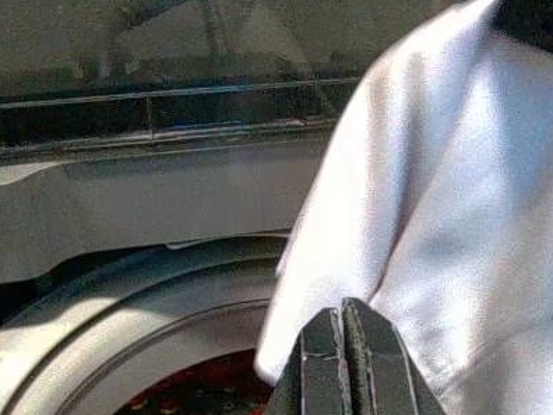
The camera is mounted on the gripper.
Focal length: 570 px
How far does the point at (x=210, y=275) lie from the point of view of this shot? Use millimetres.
about 429 millimetres
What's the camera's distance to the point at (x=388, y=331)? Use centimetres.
about 9.1 centimetres
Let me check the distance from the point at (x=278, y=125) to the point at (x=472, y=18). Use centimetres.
about 21.1 centimetres
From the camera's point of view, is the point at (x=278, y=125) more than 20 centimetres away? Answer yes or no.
yes
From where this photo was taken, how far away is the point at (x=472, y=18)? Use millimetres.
about 165 millimetres
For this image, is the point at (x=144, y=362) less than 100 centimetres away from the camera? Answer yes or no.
yes
